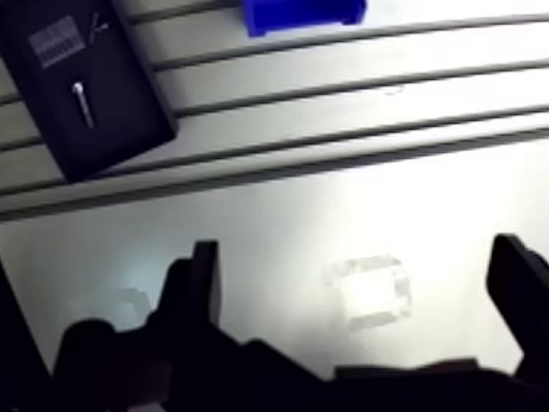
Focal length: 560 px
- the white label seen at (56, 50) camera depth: 19.9 inches
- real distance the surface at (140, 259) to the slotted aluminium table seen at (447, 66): 15.1 inches
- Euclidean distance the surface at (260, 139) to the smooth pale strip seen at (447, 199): 8.3 inches
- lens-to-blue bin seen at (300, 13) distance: 19.1 inches
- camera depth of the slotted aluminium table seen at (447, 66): 21.1 inches
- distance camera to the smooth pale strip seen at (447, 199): 23.1 inches
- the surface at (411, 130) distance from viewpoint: 22.3 inches
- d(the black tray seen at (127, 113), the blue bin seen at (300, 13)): 7.7 inches
